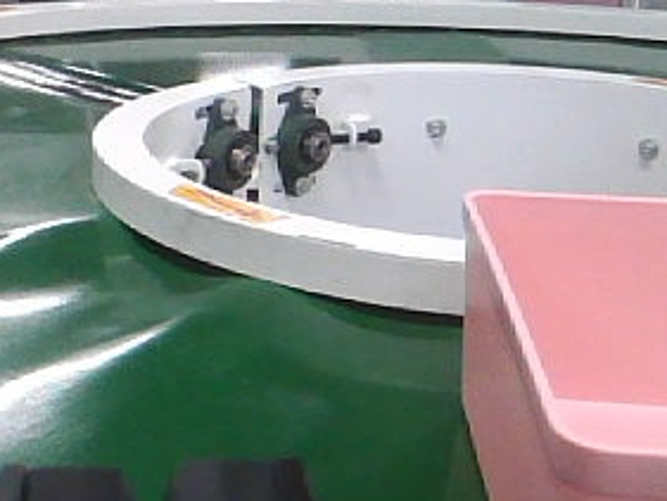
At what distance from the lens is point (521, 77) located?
3.824ft

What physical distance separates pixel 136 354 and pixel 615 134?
688 mm

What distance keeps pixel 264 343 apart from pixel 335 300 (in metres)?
0.073

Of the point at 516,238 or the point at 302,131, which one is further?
the point at 302,131

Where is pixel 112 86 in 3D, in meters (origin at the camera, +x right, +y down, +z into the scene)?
(-0.220, -0.165, 1.162)

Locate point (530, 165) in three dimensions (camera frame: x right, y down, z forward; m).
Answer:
(0.186, -0.082, 1.175)

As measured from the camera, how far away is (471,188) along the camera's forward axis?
1188 mm

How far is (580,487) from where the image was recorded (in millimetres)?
330

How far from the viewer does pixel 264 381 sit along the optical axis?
0.564m

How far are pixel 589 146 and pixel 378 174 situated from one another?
19.5 centimetres

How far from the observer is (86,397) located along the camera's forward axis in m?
0.532

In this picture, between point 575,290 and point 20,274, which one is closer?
point 575,290

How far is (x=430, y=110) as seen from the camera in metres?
1.172

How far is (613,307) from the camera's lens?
1.818 ft

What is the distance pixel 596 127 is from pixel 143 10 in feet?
2.119

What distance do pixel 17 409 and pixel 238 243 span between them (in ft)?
0.641

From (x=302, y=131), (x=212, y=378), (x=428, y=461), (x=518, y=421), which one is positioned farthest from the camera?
(x=302, y=131)

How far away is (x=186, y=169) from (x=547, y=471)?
0.647m

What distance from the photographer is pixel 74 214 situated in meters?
0.774

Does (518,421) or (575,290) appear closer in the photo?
(518,421)

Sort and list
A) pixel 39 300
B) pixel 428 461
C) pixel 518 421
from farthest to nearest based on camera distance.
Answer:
pixel 39 300 > pixel 428 461 > pixel 518 421

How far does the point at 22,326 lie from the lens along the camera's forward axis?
59.8 centimetres

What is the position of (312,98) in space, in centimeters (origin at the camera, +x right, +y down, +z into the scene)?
(-2.0, -14.1, 109.9)
